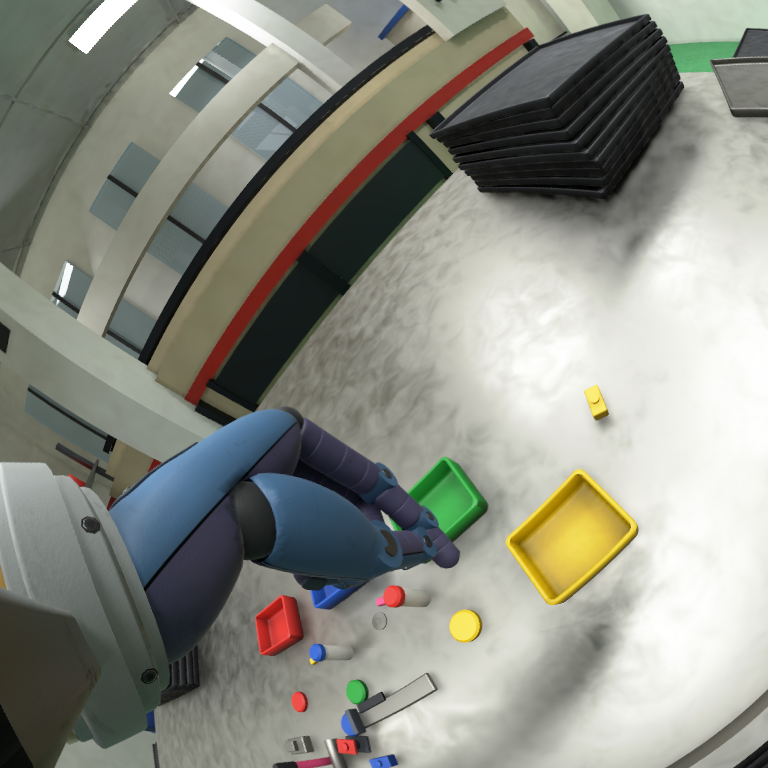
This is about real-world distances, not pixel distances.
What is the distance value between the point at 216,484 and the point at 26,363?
3.012 metres

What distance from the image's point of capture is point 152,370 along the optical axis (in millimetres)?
2377

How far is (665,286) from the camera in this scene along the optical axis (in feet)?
1.122

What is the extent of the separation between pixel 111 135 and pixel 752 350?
18.830 ft

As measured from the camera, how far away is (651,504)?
0.845 ft

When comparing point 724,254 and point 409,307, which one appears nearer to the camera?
point 724,254

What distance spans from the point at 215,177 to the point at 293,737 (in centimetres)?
500.2

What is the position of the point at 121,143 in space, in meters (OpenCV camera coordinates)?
(-3.502, -3.208, 2.675)

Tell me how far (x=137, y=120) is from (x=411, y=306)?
5.020 metres

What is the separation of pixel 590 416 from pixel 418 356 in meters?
0.391

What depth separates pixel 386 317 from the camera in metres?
0.887

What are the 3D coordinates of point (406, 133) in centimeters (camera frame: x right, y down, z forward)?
(16.9, -188.5, 204.3)

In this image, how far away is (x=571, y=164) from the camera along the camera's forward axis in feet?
1.562

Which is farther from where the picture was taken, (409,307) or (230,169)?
(230,169)

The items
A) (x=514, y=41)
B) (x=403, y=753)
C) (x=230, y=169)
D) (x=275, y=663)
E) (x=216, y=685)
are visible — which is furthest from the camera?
(x=230, y=169)

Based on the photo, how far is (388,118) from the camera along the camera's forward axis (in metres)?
1.964

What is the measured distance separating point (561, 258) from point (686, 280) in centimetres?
24.1

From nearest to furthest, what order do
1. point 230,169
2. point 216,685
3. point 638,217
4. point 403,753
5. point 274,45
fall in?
point 403,753, point 638,217, point 216,685, point 274,45, point 230,169

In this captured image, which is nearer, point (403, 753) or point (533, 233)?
point (403, 753)

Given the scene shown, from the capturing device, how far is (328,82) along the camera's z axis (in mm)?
2445

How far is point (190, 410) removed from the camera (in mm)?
2436

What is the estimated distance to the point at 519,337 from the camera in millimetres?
515

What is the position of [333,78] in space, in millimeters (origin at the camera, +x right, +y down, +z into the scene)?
(-501, -3033, 2340)
